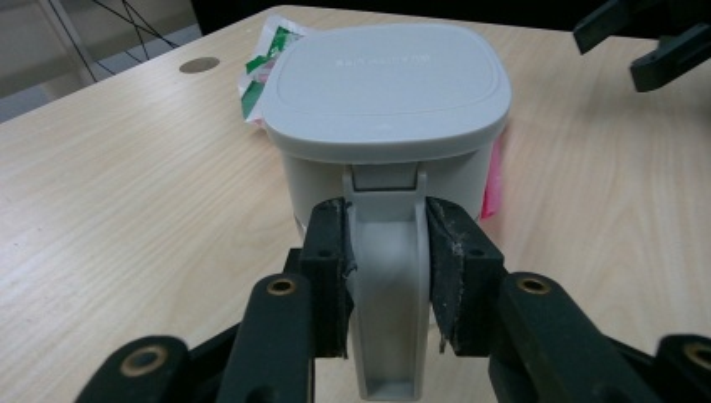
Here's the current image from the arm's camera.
Where in the image can you see the lid? If something is missing from the image, reply "absent". (386, 83)
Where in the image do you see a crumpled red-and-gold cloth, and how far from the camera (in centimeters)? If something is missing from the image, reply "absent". absent
